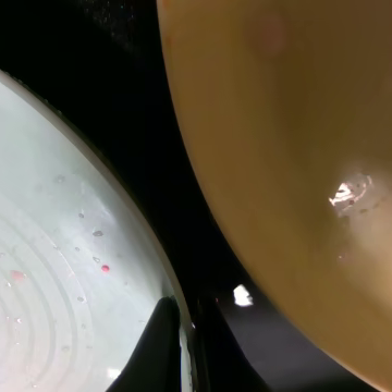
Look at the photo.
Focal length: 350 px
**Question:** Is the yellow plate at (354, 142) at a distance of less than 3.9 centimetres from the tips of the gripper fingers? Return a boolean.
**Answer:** false

